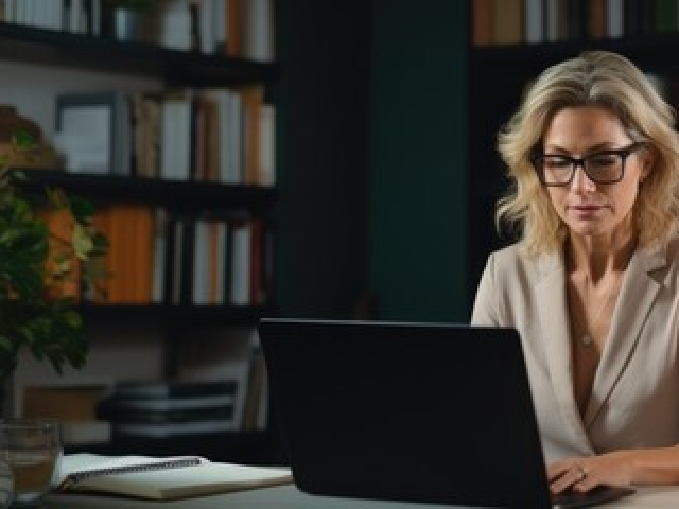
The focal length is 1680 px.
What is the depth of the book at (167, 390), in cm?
411.3
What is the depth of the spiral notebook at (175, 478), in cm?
215.6
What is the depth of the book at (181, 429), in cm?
408.2
